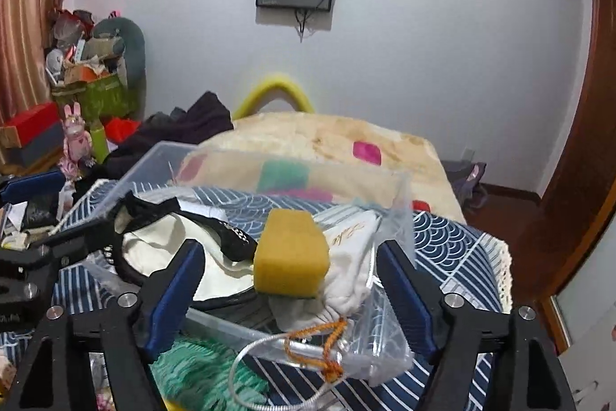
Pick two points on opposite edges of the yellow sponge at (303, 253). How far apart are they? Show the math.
True span ≈ 4.0 cm
Opposite edges: (256, 248), (329, 257)
Span in pixels = √((329 − 256)² + (257 − 248)²) = 74 px
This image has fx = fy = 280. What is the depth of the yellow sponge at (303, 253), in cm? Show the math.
Distance = focal length × true span ÷ span in pixels = 280 × 4.0 ÷ 74 = 15.1 cm
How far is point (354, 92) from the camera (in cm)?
148.4
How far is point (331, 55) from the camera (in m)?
1.39
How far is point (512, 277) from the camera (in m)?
1.04
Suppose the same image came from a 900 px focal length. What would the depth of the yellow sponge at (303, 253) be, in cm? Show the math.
Distance = focal length × true span ÷ span in pixels = 900 × 4.0 ÷ 74 = 48.6 cm
